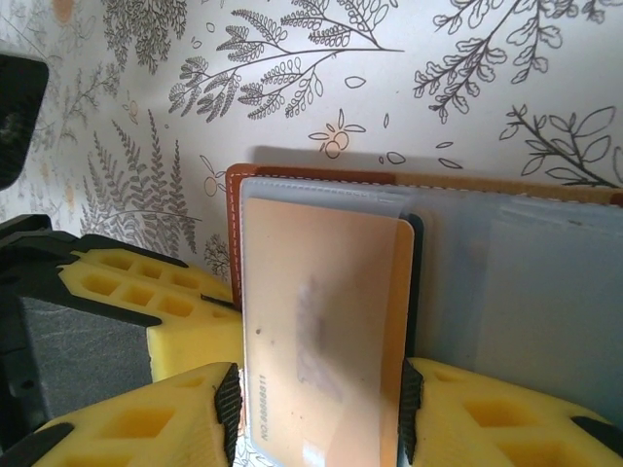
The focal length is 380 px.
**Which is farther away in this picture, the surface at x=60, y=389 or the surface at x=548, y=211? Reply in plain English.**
The surface at x=60, y=389 is the more distant one.

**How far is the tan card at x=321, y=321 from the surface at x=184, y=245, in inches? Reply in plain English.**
That's roughly 3.7 inches.

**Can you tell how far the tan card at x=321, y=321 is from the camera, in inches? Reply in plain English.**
Maybe 4.0 inches.

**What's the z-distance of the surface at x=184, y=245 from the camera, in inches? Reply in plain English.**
6.7 inches, roughly.

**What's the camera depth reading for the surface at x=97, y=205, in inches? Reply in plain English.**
Maybe 9.4 inches.

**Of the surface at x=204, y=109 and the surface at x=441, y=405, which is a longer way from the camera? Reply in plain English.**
Probably the surface at x=204, y=109.

